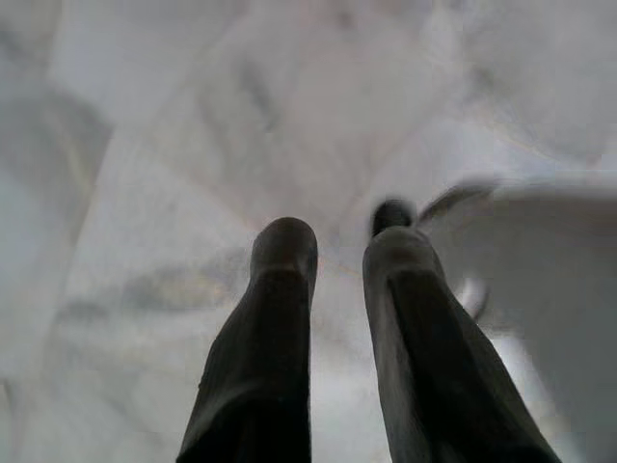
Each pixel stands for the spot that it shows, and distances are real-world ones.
What is the distance between point (134, 326) and point (377, 55), measured point to point?
=> 578 mm.
Less than 1000 mm from the camera: is that where point (196, 259) is?
=> Yes.
Depth reading at point (377, 55)?
=> 591 mm.
How far from the camera would you say point (101, 325) is?
=> 644 mm.
